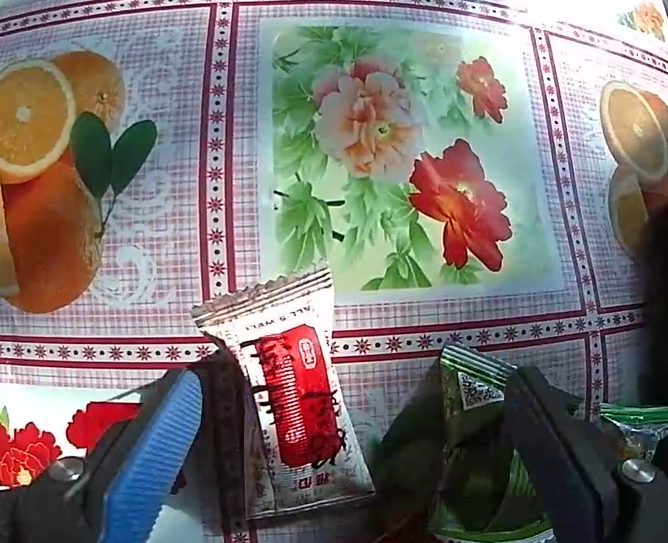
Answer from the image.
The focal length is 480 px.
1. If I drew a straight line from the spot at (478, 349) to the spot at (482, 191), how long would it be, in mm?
Around 51 mm.
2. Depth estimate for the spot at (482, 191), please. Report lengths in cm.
Estimated at 14.8 cm.
